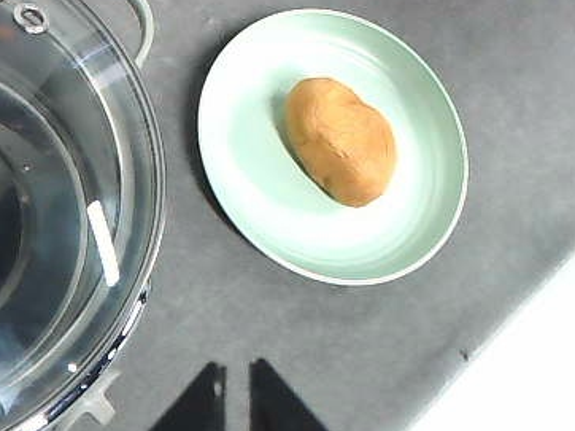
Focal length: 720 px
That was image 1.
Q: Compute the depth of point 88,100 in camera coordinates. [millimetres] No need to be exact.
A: 353 millimetres
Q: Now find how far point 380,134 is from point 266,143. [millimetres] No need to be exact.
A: 80 millimetres
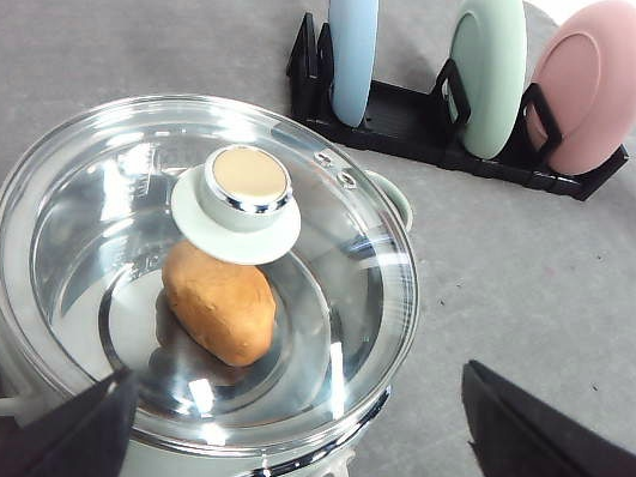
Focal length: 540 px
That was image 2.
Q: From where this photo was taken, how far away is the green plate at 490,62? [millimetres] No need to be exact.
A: 572 millimetres
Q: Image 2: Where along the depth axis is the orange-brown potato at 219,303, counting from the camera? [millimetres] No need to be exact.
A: 335 millimetres
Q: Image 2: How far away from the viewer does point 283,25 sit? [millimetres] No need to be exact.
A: 749 millimetres
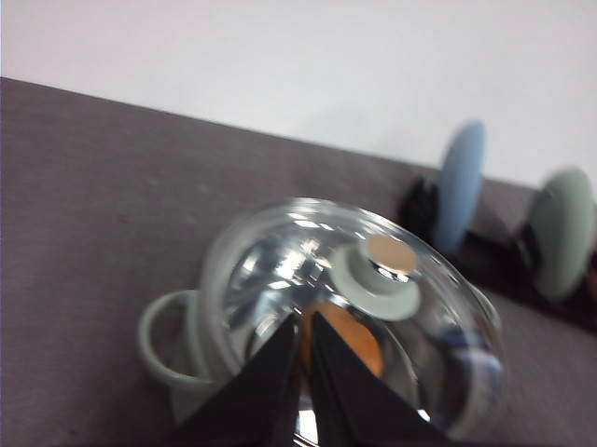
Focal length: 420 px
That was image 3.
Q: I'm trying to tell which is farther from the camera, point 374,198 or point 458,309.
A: Point 374,198
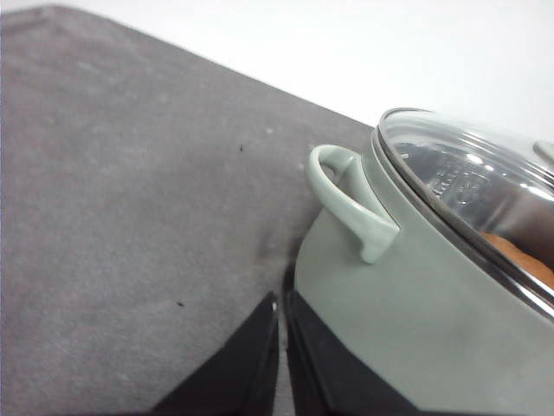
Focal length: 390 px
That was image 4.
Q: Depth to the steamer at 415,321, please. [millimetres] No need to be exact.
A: 179 millimetres
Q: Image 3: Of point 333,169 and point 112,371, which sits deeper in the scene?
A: Point 333,169
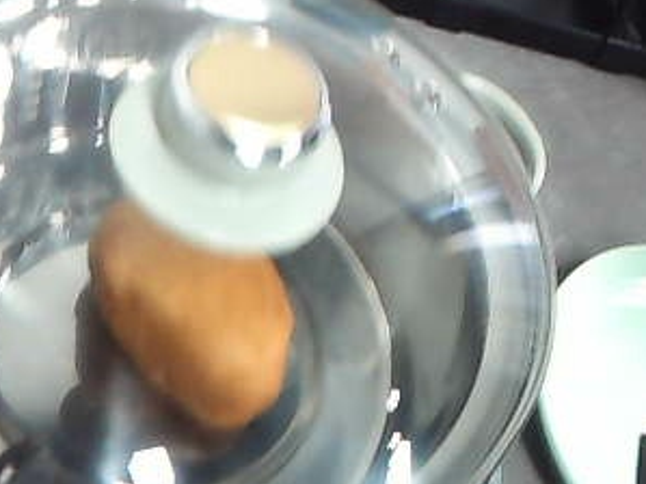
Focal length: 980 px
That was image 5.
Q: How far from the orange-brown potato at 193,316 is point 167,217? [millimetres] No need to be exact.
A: 70 millimetres
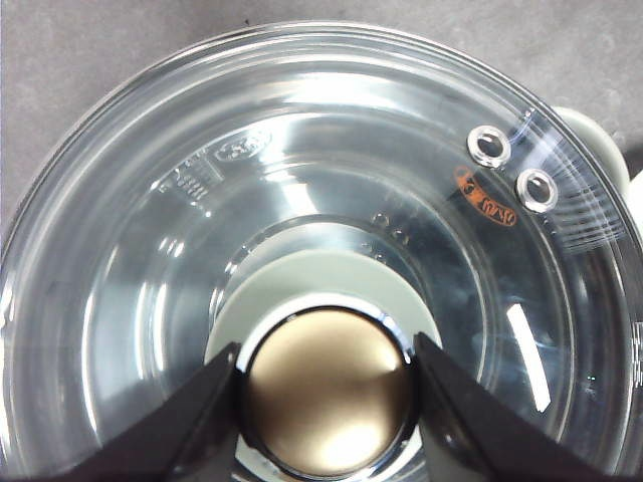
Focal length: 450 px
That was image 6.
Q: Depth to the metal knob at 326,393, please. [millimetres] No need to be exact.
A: 108 millimetres
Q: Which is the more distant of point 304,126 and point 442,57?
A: Point 304,126
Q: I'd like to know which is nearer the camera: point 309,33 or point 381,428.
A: Point 381,428
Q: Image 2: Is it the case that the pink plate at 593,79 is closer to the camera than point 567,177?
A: Yes
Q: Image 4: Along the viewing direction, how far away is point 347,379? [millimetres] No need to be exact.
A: 78 millimetres
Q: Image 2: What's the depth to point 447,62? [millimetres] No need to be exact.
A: 682 millimetres
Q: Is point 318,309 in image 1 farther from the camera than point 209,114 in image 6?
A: Yes
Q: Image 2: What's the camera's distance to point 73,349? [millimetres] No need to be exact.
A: 346 millimetres
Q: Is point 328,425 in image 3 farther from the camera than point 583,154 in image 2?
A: No
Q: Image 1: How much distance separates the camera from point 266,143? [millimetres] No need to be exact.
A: 507 millimetres
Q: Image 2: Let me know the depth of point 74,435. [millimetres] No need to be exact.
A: 93 millimetres
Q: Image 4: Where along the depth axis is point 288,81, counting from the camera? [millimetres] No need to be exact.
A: 714 millimetres
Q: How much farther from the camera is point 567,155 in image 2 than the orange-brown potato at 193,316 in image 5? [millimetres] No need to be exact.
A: 319 millimetres
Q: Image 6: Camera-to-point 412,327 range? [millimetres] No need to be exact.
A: 139 millimetres
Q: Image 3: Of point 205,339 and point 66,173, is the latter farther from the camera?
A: Yes
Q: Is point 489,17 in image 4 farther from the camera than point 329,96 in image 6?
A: Yes
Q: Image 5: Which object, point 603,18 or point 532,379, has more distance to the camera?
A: Point 603,18
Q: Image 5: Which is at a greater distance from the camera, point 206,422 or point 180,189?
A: Point 206,422
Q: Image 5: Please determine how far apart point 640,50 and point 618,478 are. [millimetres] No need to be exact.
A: 304 millimetres
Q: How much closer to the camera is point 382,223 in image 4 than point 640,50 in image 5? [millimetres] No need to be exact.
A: 462 millimetres
